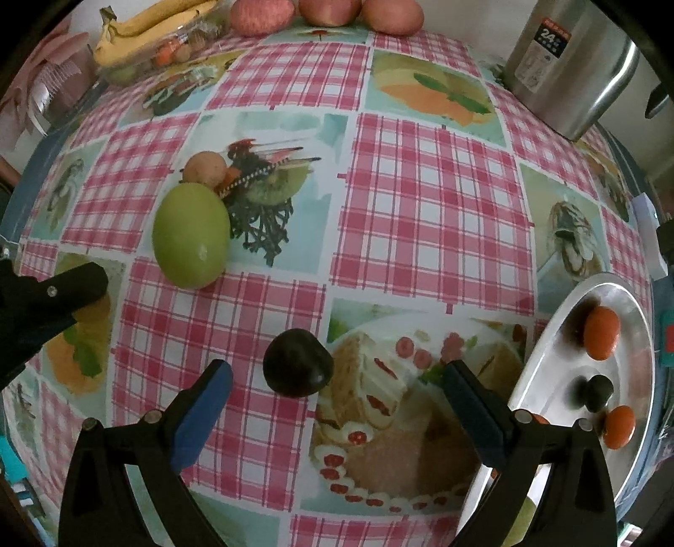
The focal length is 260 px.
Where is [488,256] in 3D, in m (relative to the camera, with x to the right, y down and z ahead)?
(0.086, -0.019, 0.127)

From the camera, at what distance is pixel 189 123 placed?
14.7cm

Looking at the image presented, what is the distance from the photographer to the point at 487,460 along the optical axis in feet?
0.200

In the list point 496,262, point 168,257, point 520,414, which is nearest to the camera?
point 520,414

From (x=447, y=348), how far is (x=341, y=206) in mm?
90

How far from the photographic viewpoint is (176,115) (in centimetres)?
14.9

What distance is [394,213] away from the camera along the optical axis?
13.0cm

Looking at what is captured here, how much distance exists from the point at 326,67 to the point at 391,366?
0.753ft

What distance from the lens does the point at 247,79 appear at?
0.156m

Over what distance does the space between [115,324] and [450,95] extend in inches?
11.76

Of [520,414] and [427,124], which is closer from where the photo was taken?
[520,414]

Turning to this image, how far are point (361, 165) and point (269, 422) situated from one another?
0.477 feet

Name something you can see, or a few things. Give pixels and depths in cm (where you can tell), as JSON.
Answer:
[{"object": "metal plate", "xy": [547, 349]}, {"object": "green mango", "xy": [191, 235], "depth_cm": 9.3}, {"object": "dark plum", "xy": [297, 362], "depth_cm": 9.5}, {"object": "brown fruit", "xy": [205, 169], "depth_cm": 11.6}]

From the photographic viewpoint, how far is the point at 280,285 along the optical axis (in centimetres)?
12.2

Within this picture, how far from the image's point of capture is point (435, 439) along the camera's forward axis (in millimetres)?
107

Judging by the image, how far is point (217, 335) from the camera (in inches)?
4.59

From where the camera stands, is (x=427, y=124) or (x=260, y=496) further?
(x=427, y=124)

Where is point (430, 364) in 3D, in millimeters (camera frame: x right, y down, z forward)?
(45, 36, 115)
